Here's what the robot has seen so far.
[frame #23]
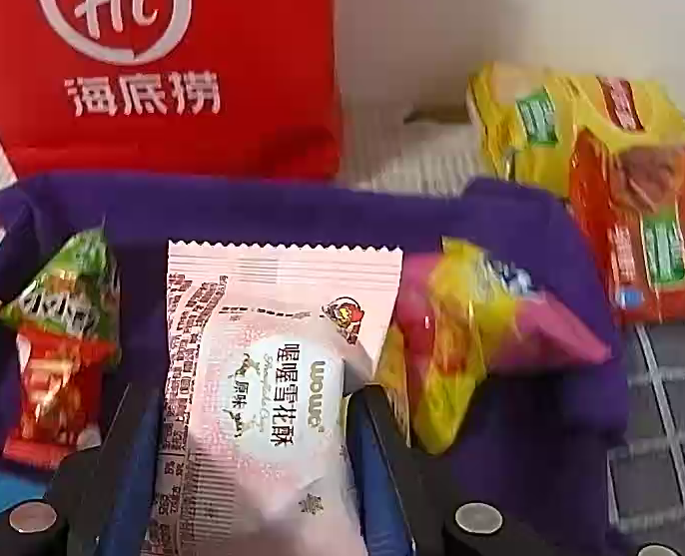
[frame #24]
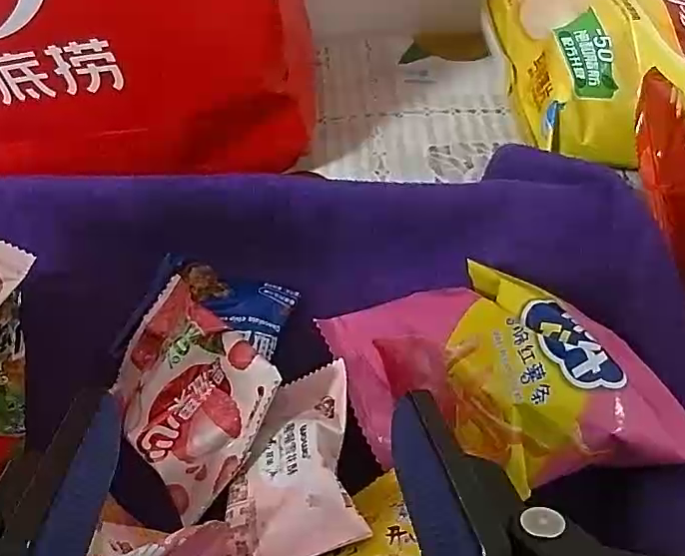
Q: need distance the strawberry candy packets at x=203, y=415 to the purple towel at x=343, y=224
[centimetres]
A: Roughly 9.1 cm.
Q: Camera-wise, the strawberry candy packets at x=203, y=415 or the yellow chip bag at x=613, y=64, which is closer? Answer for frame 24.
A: I'd say the strawberry candy packets.
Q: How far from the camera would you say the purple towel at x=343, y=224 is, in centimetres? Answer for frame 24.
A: Somewhere near 24.1 cm.
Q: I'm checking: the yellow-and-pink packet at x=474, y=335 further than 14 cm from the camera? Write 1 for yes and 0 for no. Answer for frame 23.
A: 1
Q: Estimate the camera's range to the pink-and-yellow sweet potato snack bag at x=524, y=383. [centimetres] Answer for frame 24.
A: Roughly 16.3 cm from the viewpoint.
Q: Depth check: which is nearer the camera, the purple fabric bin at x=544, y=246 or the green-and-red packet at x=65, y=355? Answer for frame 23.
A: It looks like the green-and-red packet is nearer.
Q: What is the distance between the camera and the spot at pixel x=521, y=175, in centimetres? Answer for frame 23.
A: The camera is 37.0 cm from the spot at pixel x=521, y=175.
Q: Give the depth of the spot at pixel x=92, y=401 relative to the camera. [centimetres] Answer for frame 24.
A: It's 10.1 cm away.
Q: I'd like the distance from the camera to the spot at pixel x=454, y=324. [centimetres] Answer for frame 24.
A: 18.6 cm or so.
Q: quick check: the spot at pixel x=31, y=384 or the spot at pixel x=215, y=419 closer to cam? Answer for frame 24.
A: The spot at pixel x=215, y=419 is closest.
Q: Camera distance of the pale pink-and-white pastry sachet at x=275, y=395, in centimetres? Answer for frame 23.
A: The camera is 10.8 cm from the pale pink-and-white pastry sachet at x=275, y=395.
